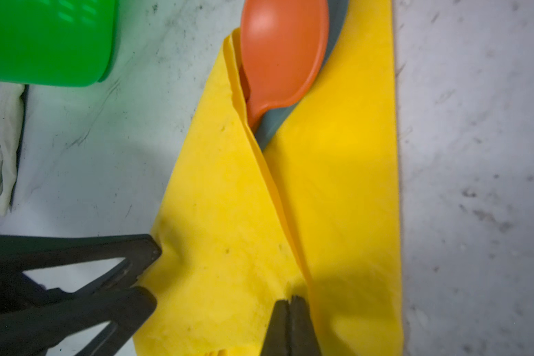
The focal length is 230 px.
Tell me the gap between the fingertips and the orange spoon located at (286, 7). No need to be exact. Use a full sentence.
The orange spoon located at (286, 7) sits 11 centimetres from the gripper's fingertips.

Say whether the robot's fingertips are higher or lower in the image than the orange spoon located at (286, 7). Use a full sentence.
In the image, the robot's fingertips appear lower than the orange spoon located at (286, 7).

